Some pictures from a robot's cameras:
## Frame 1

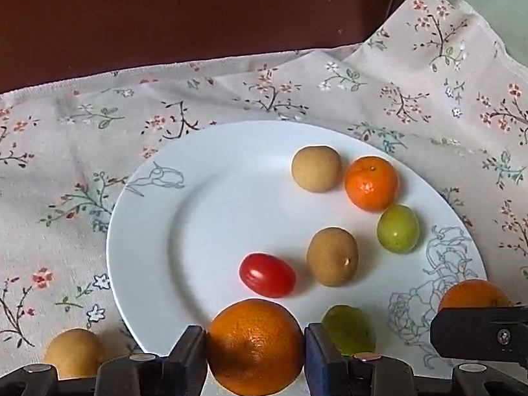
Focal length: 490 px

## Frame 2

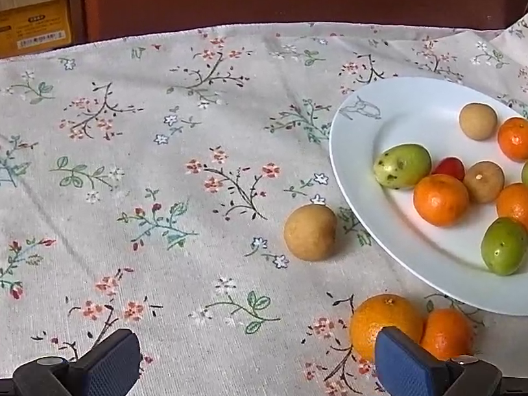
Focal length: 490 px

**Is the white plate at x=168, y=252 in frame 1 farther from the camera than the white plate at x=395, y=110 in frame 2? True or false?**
False.

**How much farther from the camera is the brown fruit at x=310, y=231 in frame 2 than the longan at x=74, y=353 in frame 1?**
67 millimeters.

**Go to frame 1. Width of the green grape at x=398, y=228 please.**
27 millimeters.

